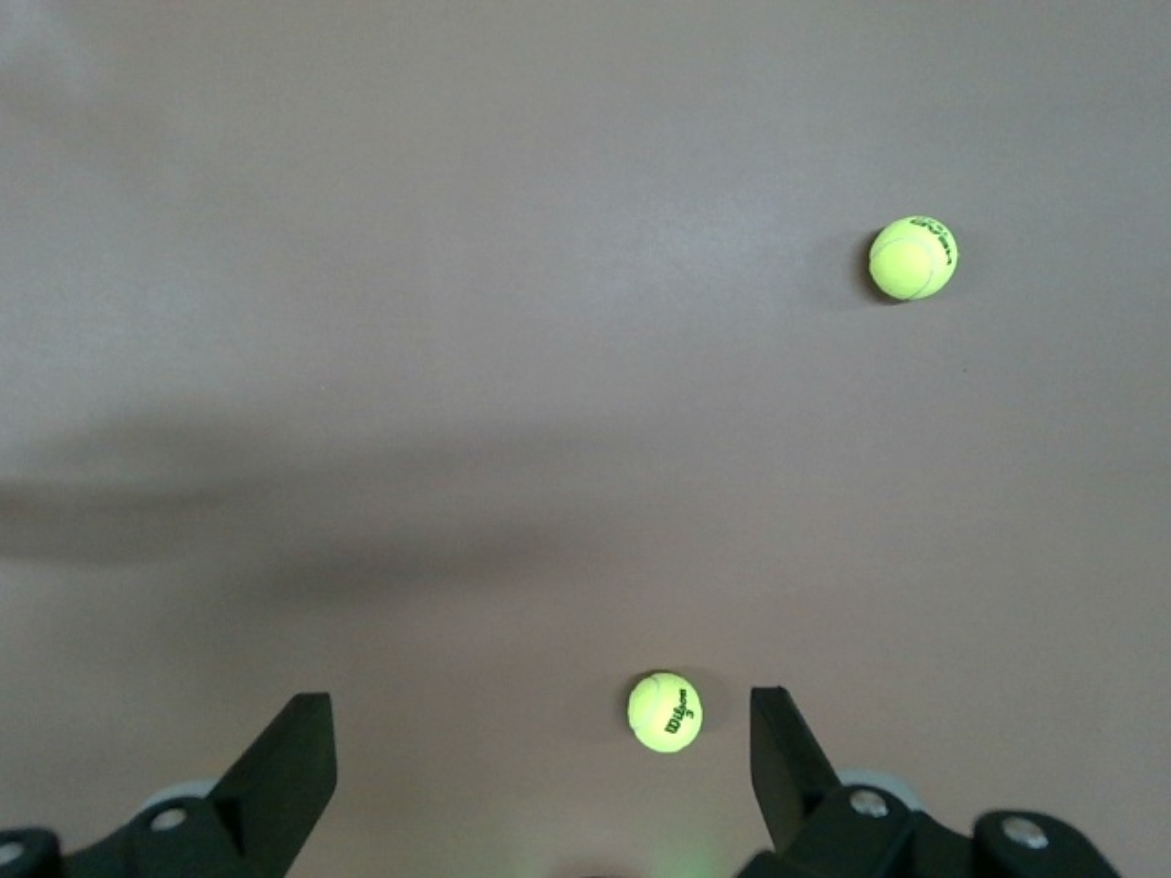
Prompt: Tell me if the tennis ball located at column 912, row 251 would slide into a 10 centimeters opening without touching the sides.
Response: Yes

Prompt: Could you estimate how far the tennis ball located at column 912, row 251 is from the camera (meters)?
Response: Approx. 0.565 meters

